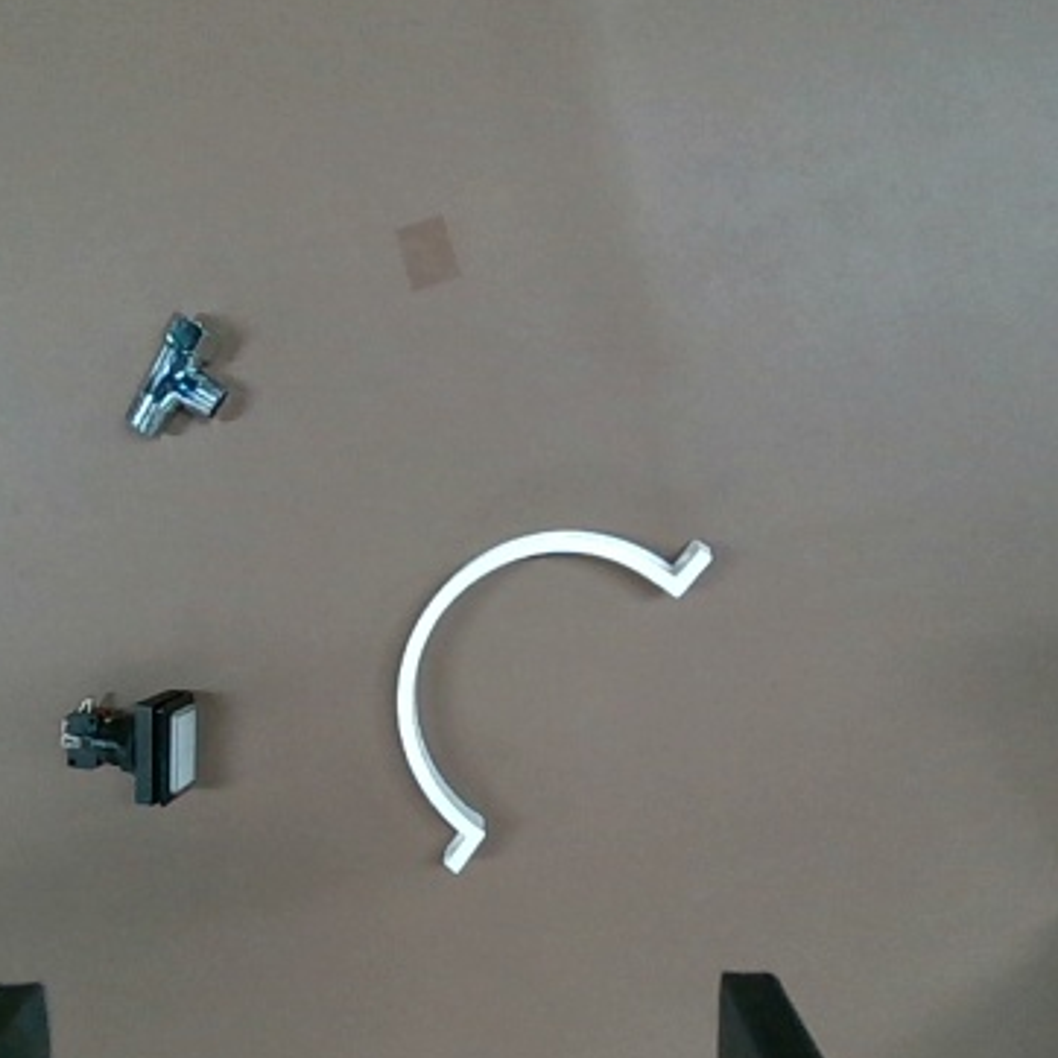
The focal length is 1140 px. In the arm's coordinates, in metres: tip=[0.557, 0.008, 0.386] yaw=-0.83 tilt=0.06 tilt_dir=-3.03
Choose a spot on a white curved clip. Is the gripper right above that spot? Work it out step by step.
White curved clip: at (676, 574)
Spot straight below the gripper: (470, 590)
Gap right in the picture ≈ 0.097 m
Gap up in the picture ≈ 0.009 m
Picture right, in the arm's axes = (cos(yaw), sin(yaw)) = (cos(-0.83), sin(-0.83)) = (0.675, -0.738)
Picture up, in the arm's axes = (-sin(yaw), cos(yaw)) = (0.738, 0.675)
Move = gap right × picture right + gap up × picture up = 0.097 × (0.675, -0.738) + 0.009 × (0.738, 0.675) = (0.072, -0.066) m
New position = tip + move = (0.557, 0.008) + (0.072, -0.066) = (0.629, -0.058) m
Length of the move = √(0.072² + (-0.066)²) = 0.098 m
Lined up (within 0.02 m)? 0.098 ≥ 0.02, so no
